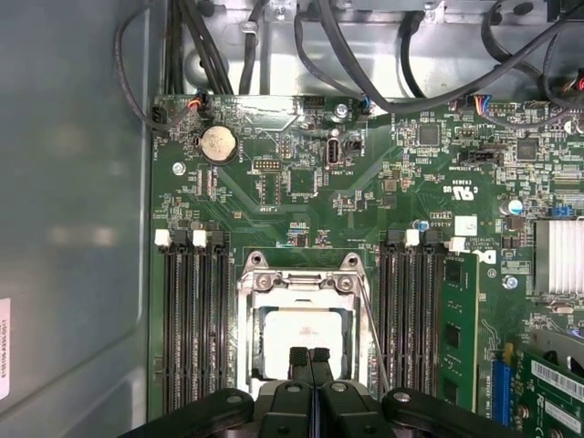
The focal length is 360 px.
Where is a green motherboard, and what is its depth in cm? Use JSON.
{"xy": [308, 182], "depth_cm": 21.1}
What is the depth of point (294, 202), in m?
0.211
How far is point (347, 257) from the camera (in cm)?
20.9
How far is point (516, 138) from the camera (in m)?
0.211
